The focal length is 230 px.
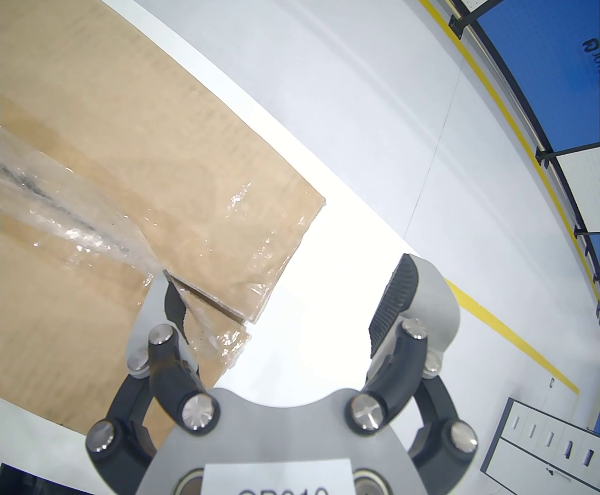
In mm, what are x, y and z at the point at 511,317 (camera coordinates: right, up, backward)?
(1812, -553, -1772)

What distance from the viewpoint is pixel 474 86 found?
58.54 inches

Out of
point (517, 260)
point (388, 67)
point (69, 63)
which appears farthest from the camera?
point (517, 260)

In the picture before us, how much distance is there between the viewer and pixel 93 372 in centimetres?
13.2

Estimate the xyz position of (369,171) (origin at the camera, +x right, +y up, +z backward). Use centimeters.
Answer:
(37.7, 38.8, -110.8)

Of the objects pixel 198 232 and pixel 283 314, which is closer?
pixel 198 232

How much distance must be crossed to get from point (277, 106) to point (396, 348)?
1056 millimetres

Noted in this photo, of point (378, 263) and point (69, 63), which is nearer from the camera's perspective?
point (69, 63)

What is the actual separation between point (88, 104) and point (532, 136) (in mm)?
2936

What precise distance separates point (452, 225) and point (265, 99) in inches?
51.63

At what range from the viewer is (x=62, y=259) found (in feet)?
0.403

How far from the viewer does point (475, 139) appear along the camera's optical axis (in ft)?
4.900

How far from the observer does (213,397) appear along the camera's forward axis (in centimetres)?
5.8

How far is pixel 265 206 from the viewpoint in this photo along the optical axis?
165 millimetres

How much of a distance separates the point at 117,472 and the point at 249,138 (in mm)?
175

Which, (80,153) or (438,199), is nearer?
(80,153)

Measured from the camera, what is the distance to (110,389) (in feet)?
0.447

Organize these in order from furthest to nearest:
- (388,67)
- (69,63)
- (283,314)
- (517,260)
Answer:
(517,260) > (388,67) > (283,314) > (69,63)

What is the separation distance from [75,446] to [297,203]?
403 millimetres

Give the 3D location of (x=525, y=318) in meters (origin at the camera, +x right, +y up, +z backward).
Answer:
(2.082, -0.603, -1.890)

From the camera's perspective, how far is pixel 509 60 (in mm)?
1402

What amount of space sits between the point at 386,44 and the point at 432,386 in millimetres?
1686

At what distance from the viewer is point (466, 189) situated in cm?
145.4
